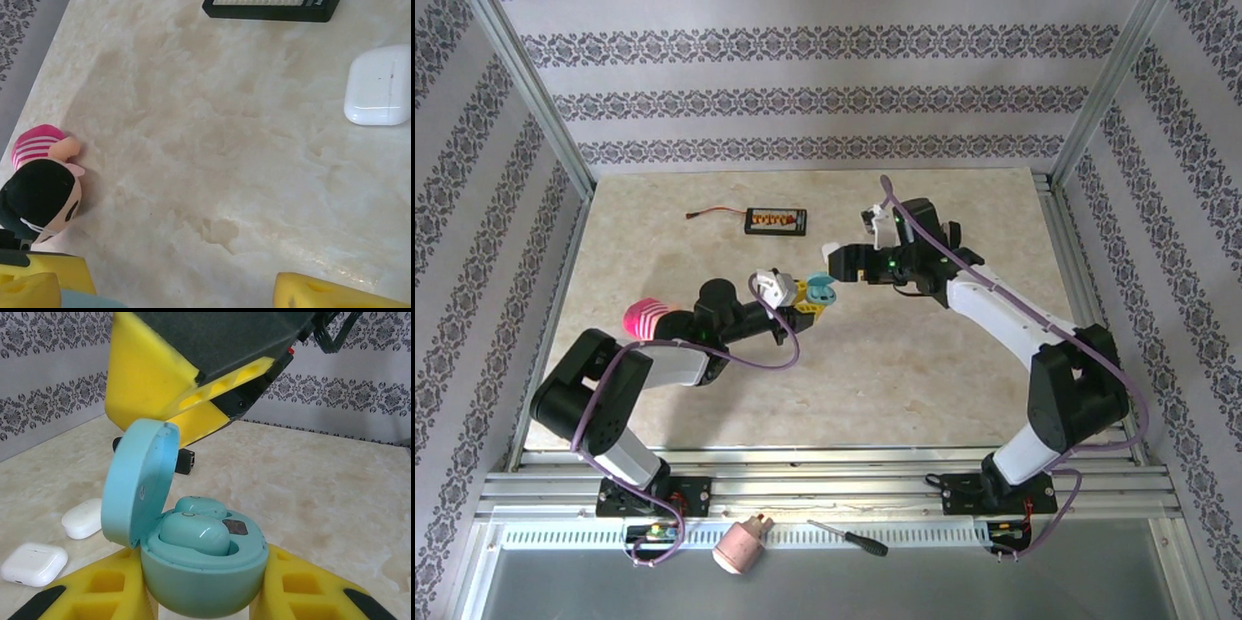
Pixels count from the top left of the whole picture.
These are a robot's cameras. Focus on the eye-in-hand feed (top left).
Suppose you drive the end effector forward by 0.1 m. Would you still come up short of the white case at 379,83? -> Yes.
In image terms, is the white case at 379,83 left of the end effector? -> No.
